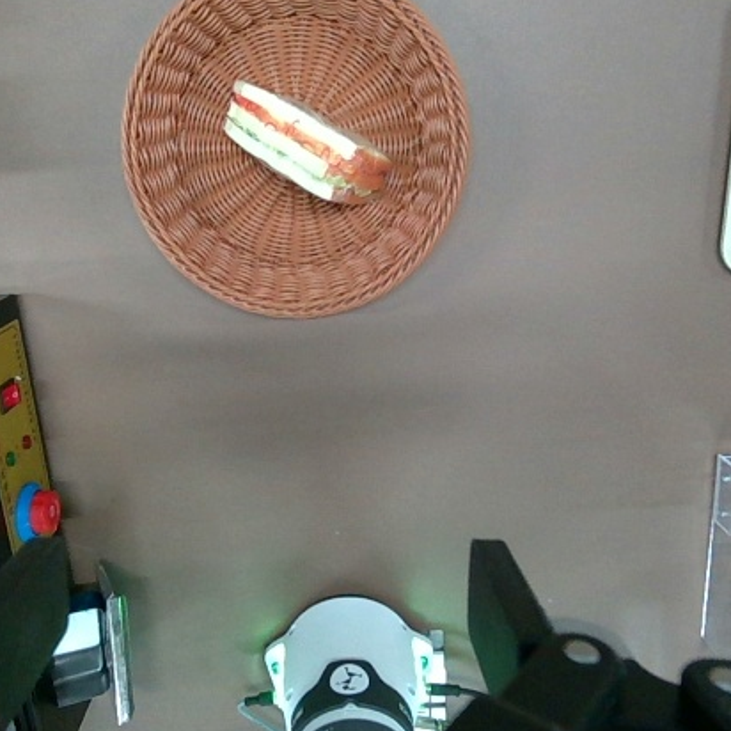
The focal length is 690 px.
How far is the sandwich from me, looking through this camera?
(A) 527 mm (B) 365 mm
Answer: A
